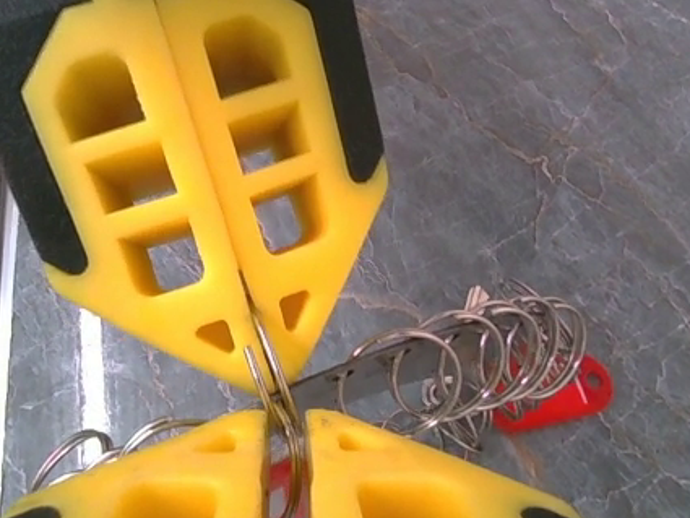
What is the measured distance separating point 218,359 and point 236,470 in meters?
0.026

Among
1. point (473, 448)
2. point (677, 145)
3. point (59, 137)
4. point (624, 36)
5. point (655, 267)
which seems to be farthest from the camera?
point (624, 36)

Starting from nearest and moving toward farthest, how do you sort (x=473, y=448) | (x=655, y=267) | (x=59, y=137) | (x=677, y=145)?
(x=59, y=137)
(x=473, y=448)
(x=655, y=267)
(x=677, y=145)

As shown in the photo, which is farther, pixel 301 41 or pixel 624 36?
pixel 624 36

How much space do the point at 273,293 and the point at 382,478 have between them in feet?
0.110

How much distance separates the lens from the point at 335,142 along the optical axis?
93 mm

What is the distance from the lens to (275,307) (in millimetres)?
97

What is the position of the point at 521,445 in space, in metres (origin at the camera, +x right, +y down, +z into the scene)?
(0.062, 0.066, 0.237)

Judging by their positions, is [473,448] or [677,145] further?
[677,145]

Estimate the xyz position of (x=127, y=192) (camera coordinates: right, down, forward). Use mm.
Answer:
(-35, -11, 98)

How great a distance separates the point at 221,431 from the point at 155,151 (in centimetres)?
3.9

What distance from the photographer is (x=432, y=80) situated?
0.313 meters

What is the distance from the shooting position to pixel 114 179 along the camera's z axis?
0.300 ft

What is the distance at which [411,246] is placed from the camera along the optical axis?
0.897 ft

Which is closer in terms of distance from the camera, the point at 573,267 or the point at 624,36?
the point at 573,267

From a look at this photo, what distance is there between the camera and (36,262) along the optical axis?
274mm

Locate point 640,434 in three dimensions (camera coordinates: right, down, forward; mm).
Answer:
(103, 61, 238)

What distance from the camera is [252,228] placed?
0.305ft

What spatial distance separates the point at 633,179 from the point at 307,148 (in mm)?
232

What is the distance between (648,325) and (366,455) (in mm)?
210

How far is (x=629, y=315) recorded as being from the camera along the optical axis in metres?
0.257

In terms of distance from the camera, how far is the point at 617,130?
0.972 feet
